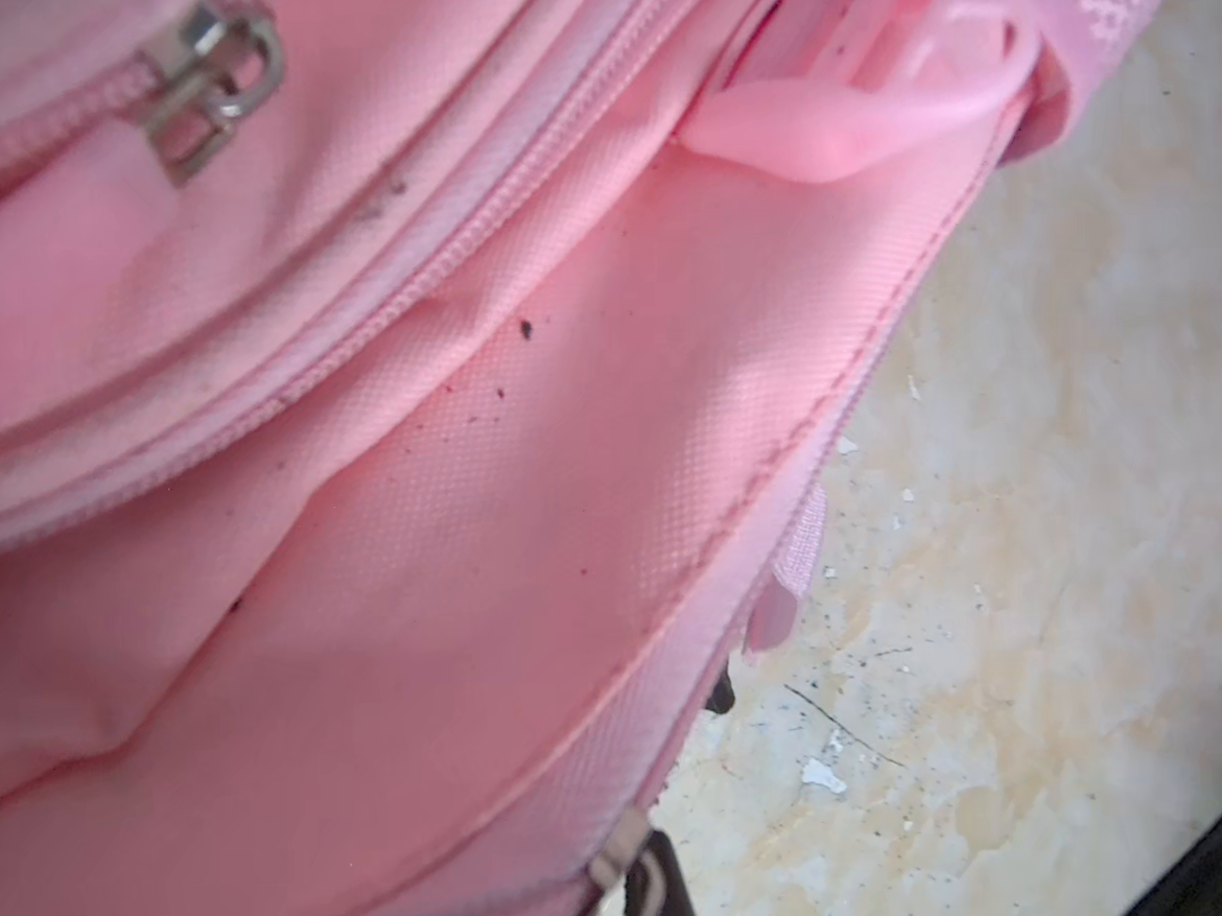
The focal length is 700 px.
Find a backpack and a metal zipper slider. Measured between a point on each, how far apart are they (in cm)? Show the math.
Backpack: at (250, 291), depth ≈ 8.0 cm
Metal zipper slider: at (202, 52), depth ≈ 7.0 cm
Difference in the image plane ≈ 2.0 cm
Depth difference = 8.0 − 7.0 = 1.0 cm
Total distance = √(difference in the image plane² + depth difference²) = √(2.0² + 1.0²) = 2.2 cm
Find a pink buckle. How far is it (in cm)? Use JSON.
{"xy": [884, 48], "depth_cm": 8.8}
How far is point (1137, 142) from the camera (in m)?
0.328
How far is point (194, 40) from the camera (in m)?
0.070
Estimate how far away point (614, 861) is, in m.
0.076
